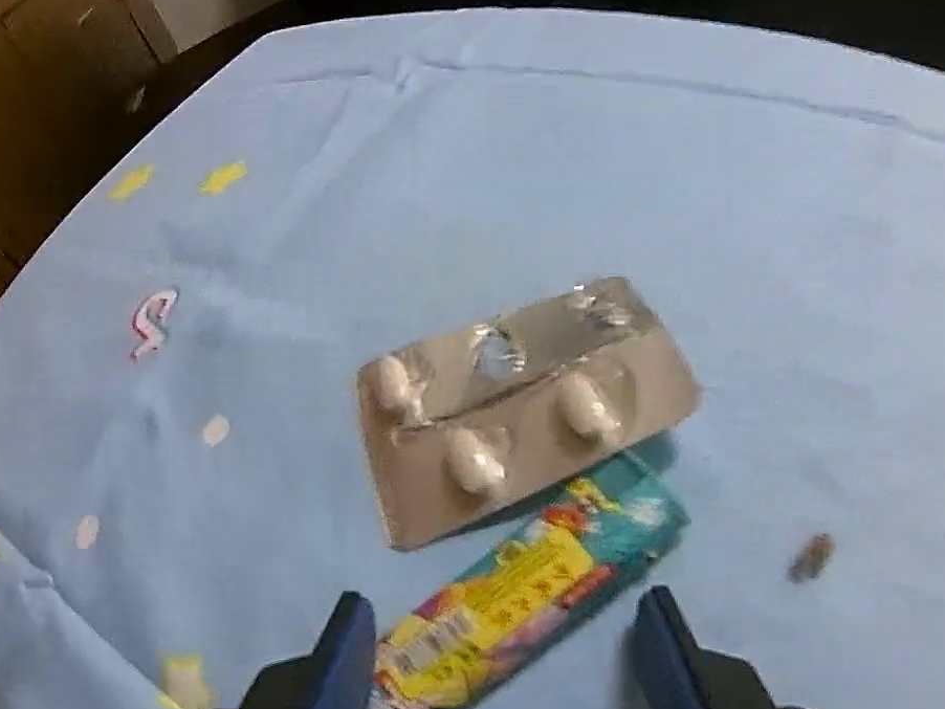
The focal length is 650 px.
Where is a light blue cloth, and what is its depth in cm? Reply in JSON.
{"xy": [875, 217], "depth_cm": 16.5}
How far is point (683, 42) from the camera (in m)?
0.232
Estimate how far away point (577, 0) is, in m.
0.628
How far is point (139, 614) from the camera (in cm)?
15.0
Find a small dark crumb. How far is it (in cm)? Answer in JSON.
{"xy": [812, 557], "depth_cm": 12.3}
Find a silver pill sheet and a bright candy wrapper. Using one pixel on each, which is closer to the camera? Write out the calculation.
Silver pill sheet: pixel (524, 411), depth ≈ 14.7 cm
Bright candy wrapper: pixel (519, 610), depth ≈ 12.1 cm
Compare the depths: 12.1 < 14.7
Answer: bright candy wrapper
